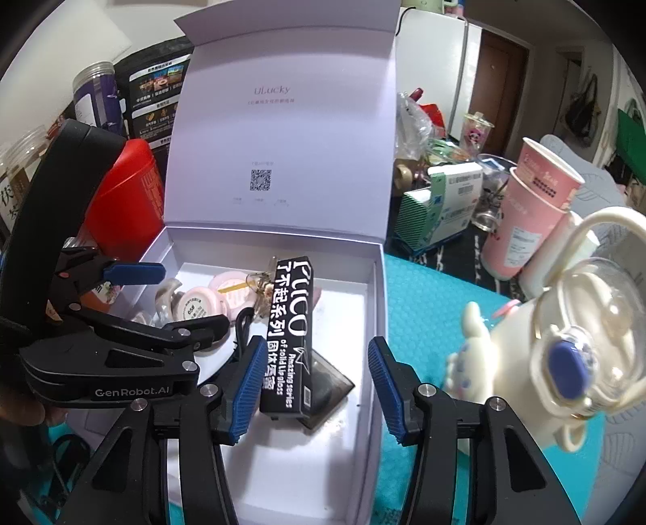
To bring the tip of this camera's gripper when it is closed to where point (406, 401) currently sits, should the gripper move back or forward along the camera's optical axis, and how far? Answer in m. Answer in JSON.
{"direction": "back", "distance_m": 0.057}

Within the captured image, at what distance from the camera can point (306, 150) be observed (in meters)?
0.189

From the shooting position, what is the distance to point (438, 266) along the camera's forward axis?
0.280 metres

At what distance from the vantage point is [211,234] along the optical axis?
0.221 m

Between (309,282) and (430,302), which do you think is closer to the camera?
(309,282)

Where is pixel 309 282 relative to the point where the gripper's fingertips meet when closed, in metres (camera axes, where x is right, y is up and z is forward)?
(-0.008, 0.032, 0.049)

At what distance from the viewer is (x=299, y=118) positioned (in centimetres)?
18.2

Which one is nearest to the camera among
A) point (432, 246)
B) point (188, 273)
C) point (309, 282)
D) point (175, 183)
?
point (309, 282)

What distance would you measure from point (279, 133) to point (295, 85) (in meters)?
0.051

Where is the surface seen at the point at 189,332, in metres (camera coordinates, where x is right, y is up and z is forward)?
(-0.068, -0.030, 0.116)

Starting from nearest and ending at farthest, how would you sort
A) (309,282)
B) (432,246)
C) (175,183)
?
1. (309,282)
2. (175,183)
3. (432,246)

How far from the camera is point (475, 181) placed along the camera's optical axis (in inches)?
9.70

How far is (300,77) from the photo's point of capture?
172 mm

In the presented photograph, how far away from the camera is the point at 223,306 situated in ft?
0.647

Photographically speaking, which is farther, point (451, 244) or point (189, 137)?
point (451, 244)

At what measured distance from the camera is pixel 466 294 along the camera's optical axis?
0.771 ft

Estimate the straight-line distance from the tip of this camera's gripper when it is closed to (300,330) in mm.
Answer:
24

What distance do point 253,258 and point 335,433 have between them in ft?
0.572

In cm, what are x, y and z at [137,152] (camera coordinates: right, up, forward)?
(-17.0, 11.5, 16.6)

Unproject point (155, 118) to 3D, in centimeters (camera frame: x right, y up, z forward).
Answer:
(-19.5, 18.8, 20.5)

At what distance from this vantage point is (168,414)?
0.209 feet

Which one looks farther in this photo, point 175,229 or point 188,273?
point 188,273

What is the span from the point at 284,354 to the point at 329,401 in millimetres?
43

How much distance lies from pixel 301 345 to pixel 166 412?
8.9 cm

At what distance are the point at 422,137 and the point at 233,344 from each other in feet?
1.118

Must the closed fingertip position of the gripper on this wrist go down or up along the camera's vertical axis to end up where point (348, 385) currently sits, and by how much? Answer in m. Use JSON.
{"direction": "down", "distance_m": 0.035}

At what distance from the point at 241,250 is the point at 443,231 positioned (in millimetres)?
237
